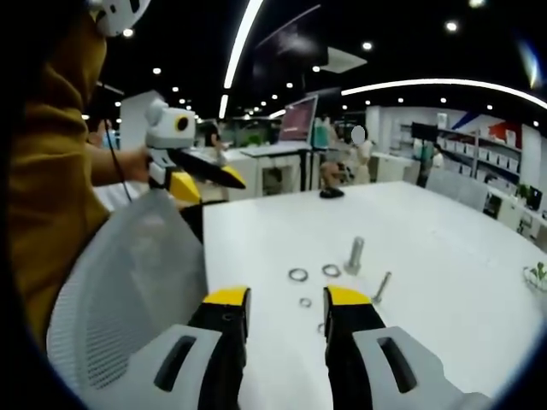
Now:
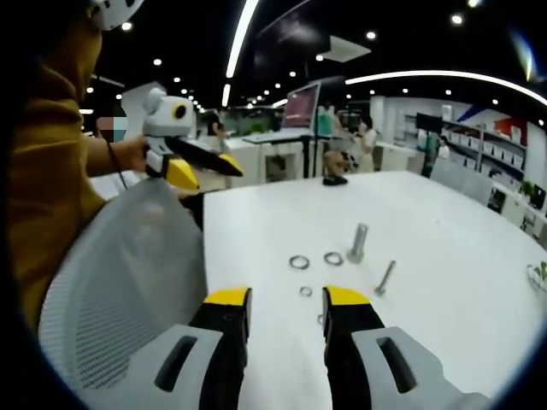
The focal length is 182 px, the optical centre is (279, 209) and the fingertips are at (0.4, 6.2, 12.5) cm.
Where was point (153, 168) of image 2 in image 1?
[156, 180]
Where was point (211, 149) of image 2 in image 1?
[213, 161]
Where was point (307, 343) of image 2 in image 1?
[306, 355]
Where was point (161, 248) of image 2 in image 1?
[164, 260]
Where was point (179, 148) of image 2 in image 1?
[182, 160]
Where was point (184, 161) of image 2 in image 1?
[186, 174]
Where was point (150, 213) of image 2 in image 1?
[151, 226]
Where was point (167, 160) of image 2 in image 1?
[170, 172]
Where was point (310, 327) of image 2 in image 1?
[309, 337]
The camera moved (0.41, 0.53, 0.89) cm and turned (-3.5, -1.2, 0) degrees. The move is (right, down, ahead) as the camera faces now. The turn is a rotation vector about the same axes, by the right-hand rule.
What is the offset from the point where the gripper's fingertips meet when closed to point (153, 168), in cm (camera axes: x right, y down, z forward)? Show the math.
Same point in image 1: (156, 180)
Lens distortion: too large to triangulate
Estimated depth: about 19.5 cm
Right of the camera: about -16.8 cm
Down from the camera: about -5.4 cm
From the fingertips = (right, down, depth) - fingertips = (-16.8, -5.4, 19.5) - (0.4, 6.2, 12.5) = (-17.2, -11.6, 7.0) cm
Between the fingers? no
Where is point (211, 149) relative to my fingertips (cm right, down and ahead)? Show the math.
Same point in image 1: (213, 161)
Lens distortion: small
Without the rotation = (213, 161) rotated by (3.5, 1.2, 0) degrees = (216, 149)
Disparity in x = 216 - 211 = 5 px, too small to triangulate
Estimated depth: about 28.0 cm
Right of the camera: about -11.5 cm
Down from the camera: about -10.1 cm
From the fingertips = (right, down, depth) - fingertips = (-11.5, -10.1, 28.0) - (0.4, 6.2, 12.5) = (-11.9, -16.3, 15.5) cm
Between the fingers? no
